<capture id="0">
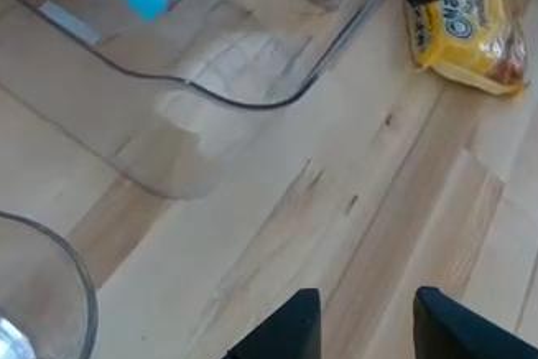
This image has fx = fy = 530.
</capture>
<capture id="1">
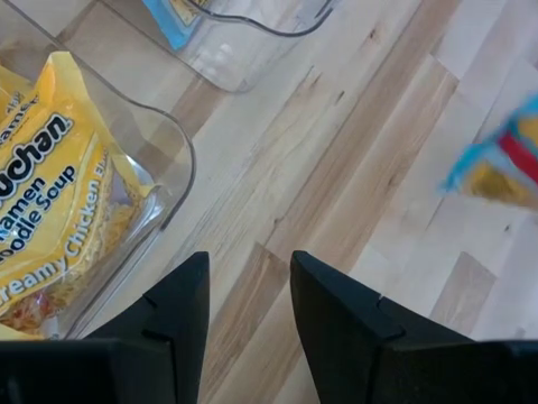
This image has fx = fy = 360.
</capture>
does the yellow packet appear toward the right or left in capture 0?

right

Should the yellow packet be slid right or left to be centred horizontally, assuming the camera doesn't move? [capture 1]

right

